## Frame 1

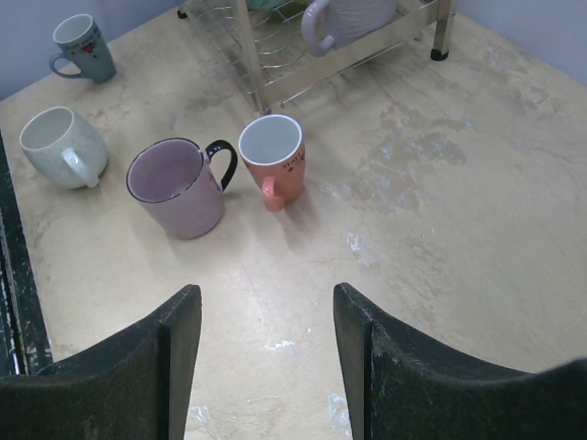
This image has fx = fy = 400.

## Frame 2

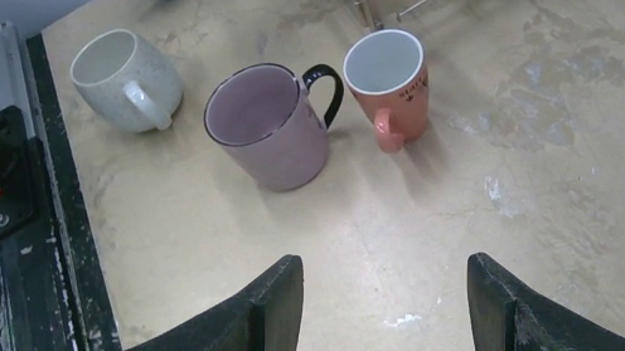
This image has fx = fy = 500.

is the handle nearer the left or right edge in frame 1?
Left
